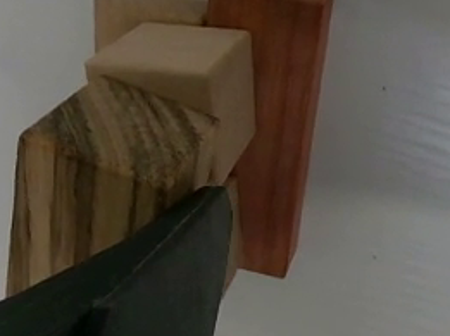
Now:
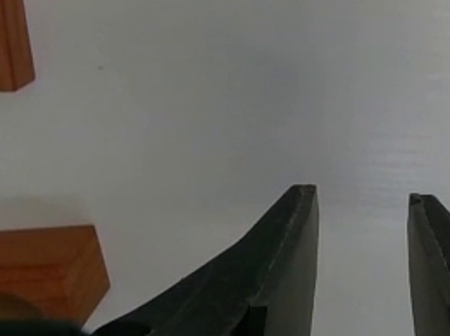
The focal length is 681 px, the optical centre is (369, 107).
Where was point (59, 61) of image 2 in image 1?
[329, 241]
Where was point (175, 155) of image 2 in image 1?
out of view
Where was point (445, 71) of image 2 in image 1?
out of view
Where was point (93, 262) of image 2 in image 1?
out of view
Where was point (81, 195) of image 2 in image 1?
out of view
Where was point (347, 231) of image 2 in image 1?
out of view
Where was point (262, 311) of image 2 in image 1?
on the gripper
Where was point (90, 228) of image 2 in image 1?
out of view
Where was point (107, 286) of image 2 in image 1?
out of view
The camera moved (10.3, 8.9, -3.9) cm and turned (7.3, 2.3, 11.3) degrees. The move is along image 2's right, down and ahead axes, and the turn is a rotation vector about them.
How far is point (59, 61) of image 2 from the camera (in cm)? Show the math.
Match in image 1: (329, 241)
Lens distortion: small
With the camera's turn undone = (329, 241) rotated by (-7.3, -2.3, -11.3) degrees = (337, 342)
Parallax in y = 342 − 61 = 281 px
Pixels from centre = 342 − 107 = 235 px
Depth = (focal length × move down − pixels from centre × move ahead) ÷ parallax = (681 × 8.9 − 235 × (-3.9)) ÷ 281 = (6060.9 − (-916.5)) ÷ 281 = 6977.4 ÷ 281 = 24.8 cm
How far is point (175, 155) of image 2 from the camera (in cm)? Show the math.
Match in image 1: out of view, so can't triangulate
Estimated depth ≈ 25.7 cm
